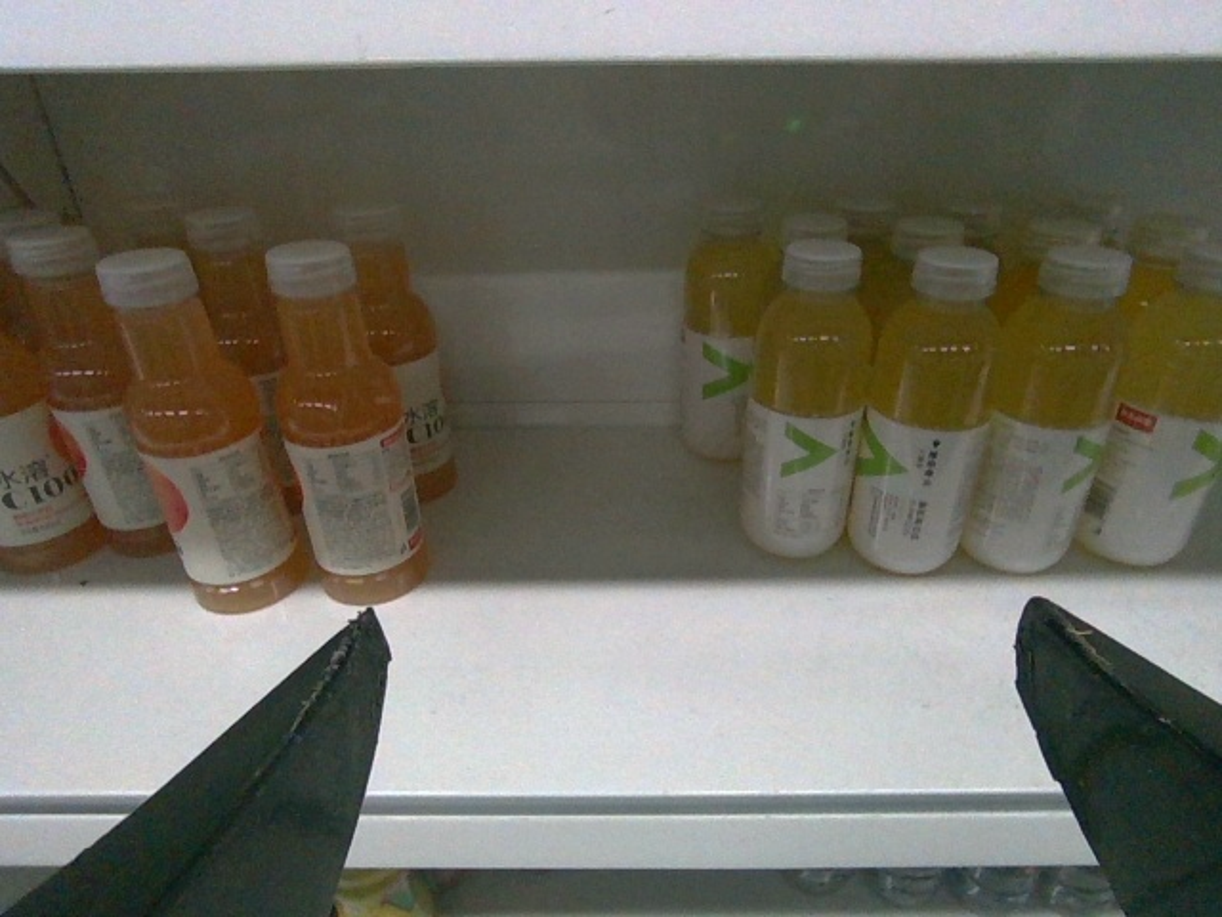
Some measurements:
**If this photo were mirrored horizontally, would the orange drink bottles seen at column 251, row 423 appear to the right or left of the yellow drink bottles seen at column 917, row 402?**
right

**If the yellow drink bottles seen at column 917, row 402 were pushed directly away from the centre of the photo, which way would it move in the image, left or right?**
right

